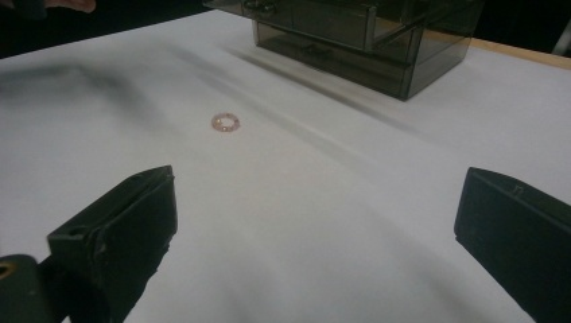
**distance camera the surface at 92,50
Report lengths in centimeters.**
Looking through the camera, the surface at 92,50 is about 43.6 cm away.

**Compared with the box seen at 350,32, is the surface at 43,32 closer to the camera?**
no

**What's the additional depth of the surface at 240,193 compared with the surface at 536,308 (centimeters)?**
Along the optical axis, the surface at 240,193 is offset behind the surface at 536,308 by 13.5 cm.

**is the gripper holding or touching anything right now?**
no, its jaws are open and there's nothing between them.

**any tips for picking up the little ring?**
grip it gently by its outer edges, since it's small and lies flat on the surface.

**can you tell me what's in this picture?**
two dark gripper fingers reach over a white surface with a small pinkish beaded-looking ring and a see-through smoky grey container behind it.

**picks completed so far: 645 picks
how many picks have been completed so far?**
645 picks have been completed so far.

